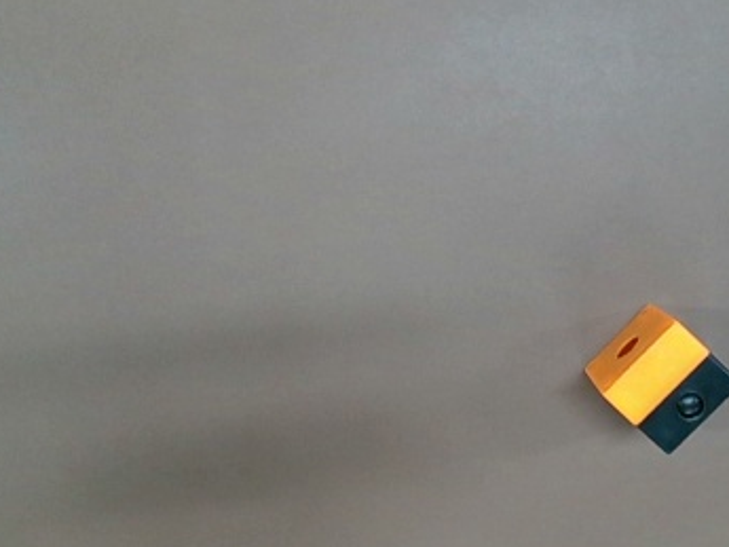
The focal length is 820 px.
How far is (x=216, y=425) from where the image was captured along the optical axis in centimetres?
65.2

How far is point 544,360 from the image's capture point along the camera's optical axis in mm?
623

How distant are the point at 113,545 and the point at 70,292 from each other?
0.692 feet

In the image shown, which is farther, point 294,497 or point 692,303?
point 294,497

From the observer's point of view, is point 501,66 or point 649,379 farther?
point 501,66

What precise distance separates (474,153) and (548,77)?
7.7 centimetres

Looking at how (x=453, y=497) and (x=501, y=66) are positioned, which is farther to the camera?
(x=453, y=497)

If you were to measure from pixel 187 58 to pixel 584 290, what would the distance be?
34.3 centimetres

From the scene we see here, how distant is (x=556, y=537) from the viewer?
64.1 centimetres

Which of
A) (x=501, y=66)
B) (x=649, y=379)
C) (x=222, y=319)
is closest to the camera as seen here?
(x=649, y=379)

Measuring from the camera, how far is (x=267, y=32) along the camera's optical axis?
1.999 ft

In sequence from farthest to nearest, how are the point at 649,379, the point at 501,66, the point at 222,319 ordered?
1. the point at 222,319
2. the point at 501,66
3. the point at 649,379

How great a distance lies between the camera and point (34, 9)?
2.040 ft

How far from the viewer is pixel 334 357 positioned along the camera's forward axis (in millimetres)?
637

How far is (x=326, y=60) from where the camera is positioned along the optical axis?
608 mm

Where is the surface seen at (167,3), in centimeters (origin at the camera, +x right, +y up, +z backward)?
(-14.3, 19.7, -61.2)

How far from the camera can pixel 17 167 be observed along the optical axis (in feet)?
2.096

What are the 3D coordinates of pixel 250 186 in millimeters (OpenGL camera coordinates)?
(-85, 65, -625)

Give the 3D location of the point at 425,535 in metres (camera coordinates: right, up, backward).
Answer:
(0.050, -0.211, -0.651)

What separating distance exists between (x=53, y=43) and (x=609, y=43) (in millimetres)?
409

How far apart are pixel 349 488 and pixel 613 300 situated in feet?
0.836

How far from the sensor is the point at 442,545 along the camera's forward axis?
0.650 metres

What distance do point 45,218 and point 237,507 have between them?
0.272 m
